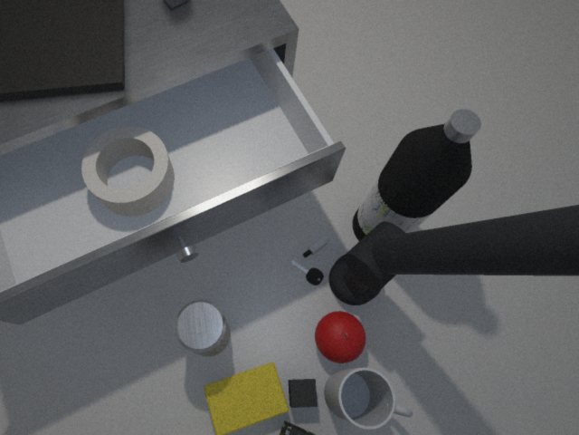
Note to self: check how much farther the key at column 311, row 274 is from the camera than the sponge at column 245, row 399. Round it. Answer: Approx. 10 centimetres.
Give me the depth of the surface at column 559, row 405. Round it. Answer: Approx. 65 centimetres.
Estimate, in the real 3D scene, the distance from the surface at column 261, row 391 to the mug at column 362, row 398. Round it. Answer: Approx. 15 centimetres.
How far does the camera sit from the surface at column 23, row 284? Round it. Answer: Approx. 42 centimetres.
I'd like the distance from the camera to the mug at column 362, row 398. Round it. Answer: Approx. 62 centimetres.
